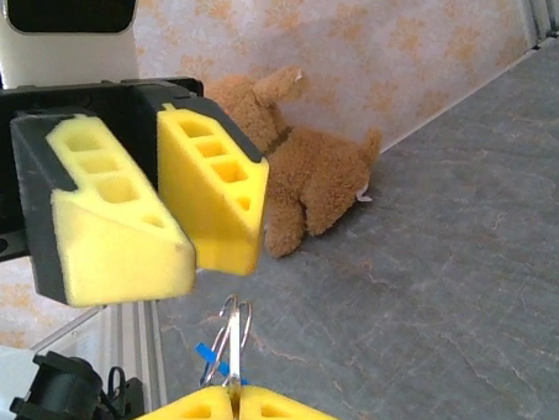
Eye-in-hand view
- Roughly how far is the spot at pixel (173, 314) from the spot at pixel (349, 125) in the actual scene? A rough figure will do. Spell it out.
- Three hundred eighty-seven millimetres
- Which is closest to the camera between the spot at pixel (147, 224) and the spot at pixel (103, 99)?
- The spot at pixel (147, 224)
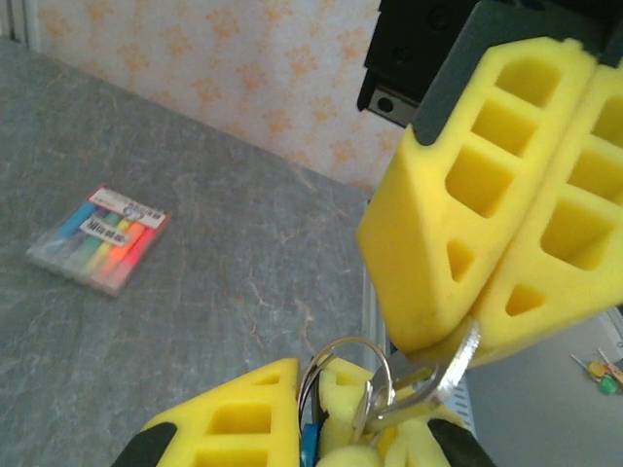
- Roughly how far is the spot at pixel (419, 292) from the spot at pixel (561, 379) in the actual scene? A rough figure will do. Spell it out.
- Six hundred eighty-two millimetres
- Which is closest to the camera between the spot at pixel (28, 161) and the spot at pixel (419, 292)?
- The spot at pixel (419, 292)
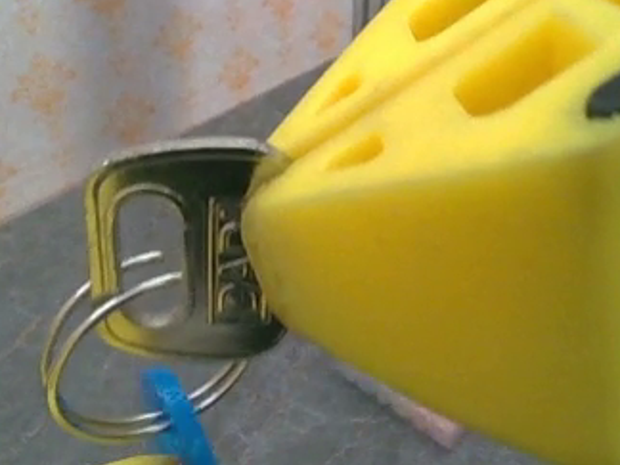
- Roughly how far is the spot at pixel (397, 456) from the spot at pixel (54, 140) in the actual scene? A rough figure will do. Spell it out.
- Four hundred three millimetres
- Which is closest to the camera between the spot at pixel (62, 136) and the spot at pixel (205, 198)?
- The spot at pixel (205, 198)
